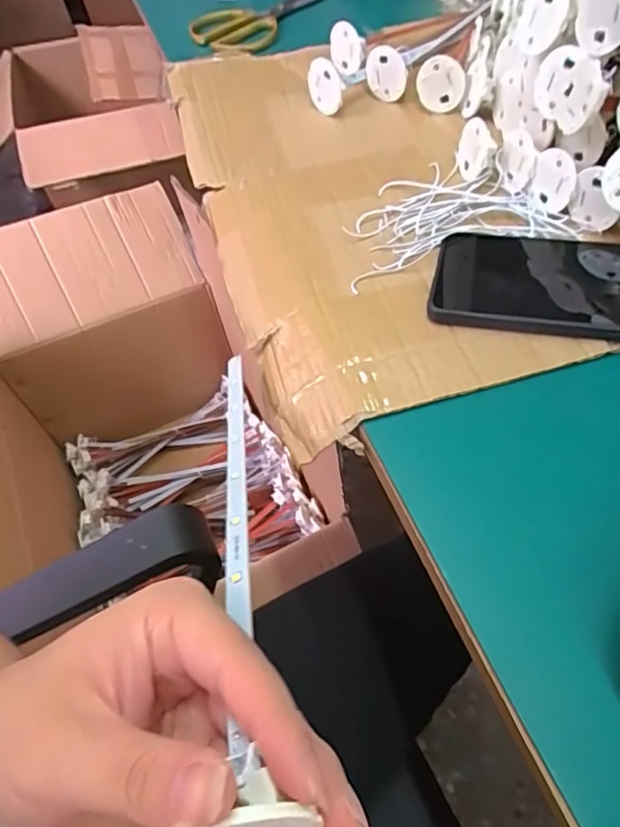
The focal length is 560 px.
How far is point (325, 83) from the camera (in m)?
0.462
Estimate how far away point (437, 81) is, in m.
0.451
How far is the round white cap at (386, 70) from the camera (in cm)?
47.2
